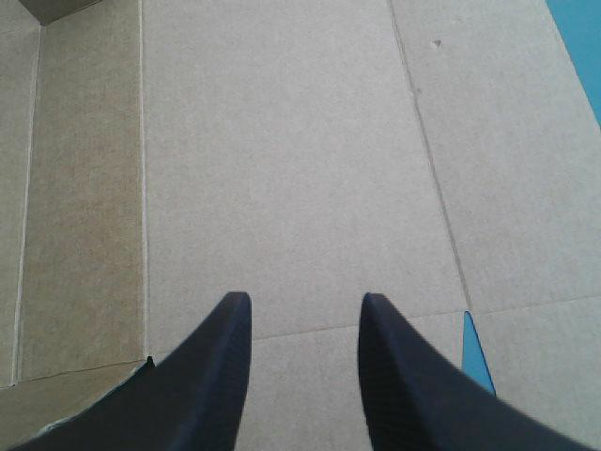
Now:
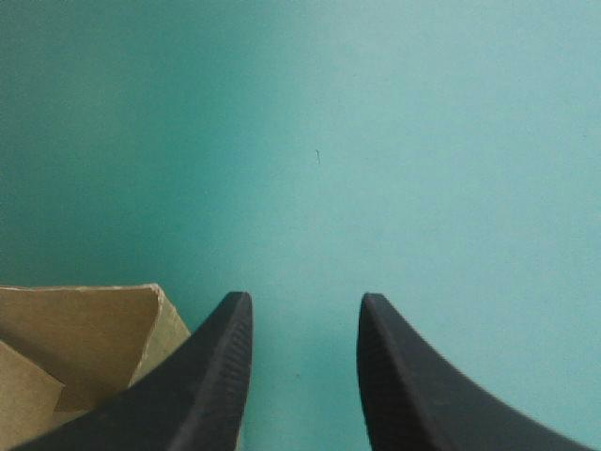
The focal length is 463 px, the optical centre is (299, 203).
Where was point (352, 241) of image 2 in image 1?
[413, 102]
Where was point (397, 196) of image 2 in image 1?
[463, 53]
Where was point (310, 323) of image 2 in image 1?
[369, 190]
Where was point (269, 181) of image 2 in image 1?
[314, 50]
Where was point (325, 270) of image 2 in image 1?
[383, 134]
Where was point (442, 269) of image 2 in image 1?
[524, 123]
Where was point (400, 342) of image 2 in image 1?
on the gripper
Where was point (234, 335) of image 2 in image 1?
on the gripper
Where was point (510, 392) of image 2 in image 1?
out of view
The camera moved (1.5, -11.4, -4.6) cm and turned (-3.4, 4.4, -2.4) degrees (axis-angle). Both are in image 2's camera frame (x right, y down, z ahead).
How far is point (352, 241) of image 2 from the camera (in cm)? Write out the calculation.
Same point in image 1: (413, 102)
Lens distortion: small
Without the rotation = (413, 102) rotated by (3.4, -4.4, 2.4) degrees = (382, 79)
Parallax in y = 79 − 241 = -162 px
Pixels from centre = 79 − 203 = -124 px
Depth = (focal length × move down − pixels from centre × move ahead) ÷ parallax = (463 × (-11.4) − (-124) × (-4.6)) ÷ (-162) = (-5278.2 − 570.4) ÷ (-162) = -5848.6 ÷ (-162) = 36.1 cm
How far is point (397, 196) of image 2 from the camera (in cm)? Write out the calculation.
Same point in image 1: (463, 53)
Lens distortion: small
Without the rotation = (463, 53) rotated by (3.4, -4.4, 2.4) degrees = (434, 32)
Parallax in y = 32 − 196 = -164 px
Pixels from centre = 32 − 203 = -171 px
Depth = (focal length × move down − pixels from centre × move ahead) ÷ parallax = (463 × (-11.4) − (-171) × (-4.6)) ÷ (-164) = (-5278.2 − 786.6) ÷ (-164) = -6064.8 ÷ (-164) = 37.0 cm
